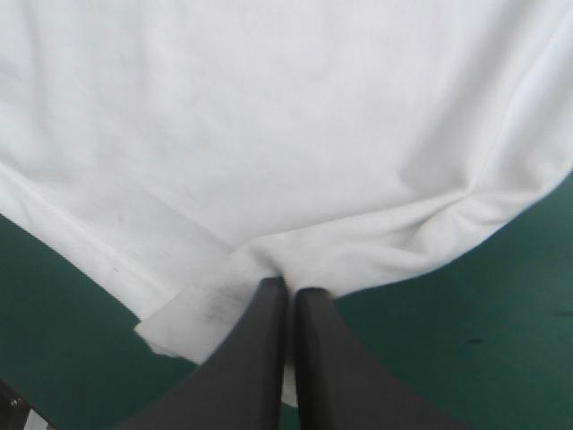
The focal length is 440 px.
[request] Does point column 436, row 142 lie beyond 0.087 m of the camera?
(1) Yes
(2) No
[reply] 1
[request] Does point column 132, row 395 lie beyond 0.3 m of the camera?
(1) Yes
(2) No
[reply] 2
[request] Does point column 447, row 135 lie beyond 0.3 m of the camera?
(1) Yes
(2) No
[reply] 2
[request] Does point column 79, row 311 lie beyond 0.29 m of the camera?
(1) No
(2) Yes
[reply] 1
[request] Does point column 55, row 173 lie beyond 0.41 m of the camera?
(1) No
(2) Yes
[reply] 1
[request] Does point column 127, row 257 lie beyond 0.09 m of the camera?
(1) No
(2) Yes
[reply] 2
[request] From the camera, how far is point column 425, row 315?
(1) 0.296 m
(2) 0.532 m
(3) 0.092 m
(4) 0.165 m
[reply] 4
